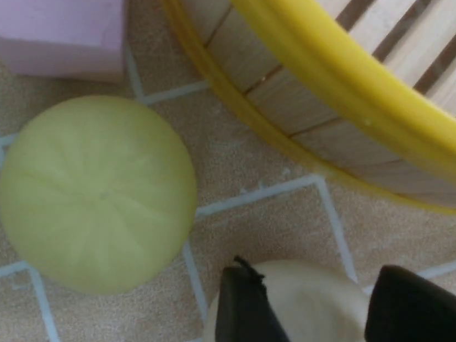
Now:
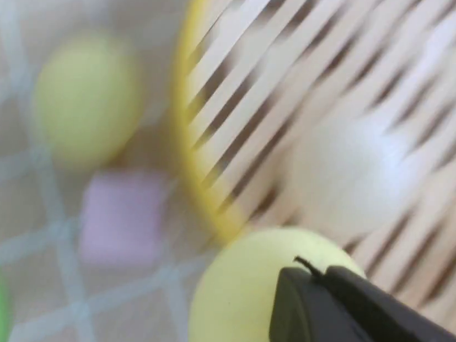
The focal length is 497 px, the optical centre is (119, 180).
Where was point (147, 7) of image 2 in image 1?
out of view
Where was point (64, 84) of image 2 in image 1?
out of view
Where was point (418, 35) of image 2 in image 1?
out of view
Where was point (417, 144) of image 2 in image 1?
out of view
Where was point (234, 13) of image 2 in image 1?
out of view
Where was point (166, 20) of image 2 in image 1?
out of view
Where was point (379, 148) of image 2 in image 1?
out of view
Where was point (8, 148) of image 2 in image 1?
out of view
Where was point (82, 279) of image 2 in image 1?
out of view
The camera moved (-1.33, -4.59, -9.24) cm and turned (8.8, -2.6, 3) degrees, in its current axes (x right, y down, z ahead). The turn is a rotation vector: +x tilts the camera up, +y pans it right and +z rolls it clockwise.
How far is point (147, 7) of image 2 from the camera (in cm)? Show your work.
In image 1: out of view, so can't triangulate
Depth by eye ~ 27.5 cm
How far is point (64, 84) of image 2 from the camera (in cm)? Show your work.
In image 1: out of view, so can't triangulate
Depth by eye ~ 24.0 cm
